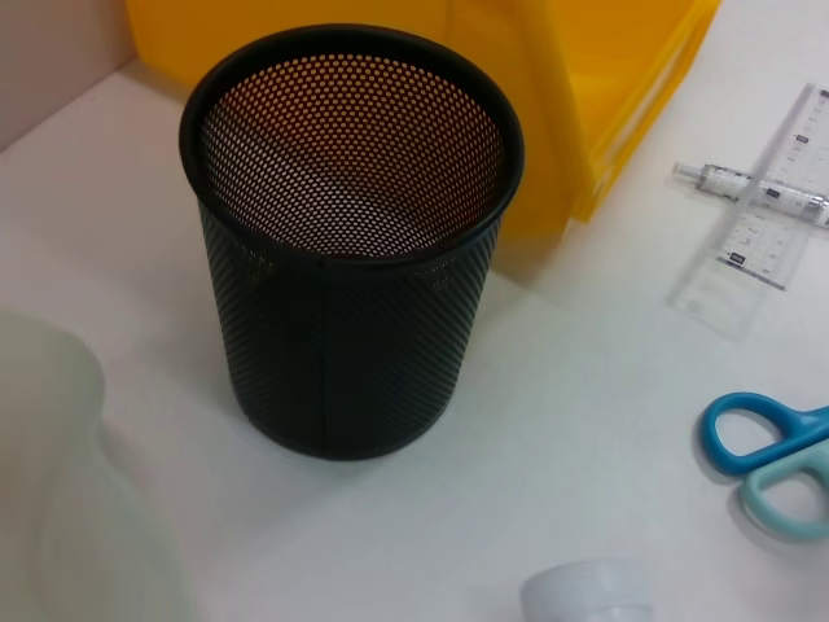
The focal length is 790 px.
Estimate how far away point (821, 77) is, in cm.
39.6
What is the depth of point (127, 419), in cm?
25.6
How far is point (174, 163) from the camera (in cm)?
32.4
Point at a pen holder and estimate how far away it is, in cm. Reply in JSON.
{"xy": [349, 258], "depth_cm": 17.1}
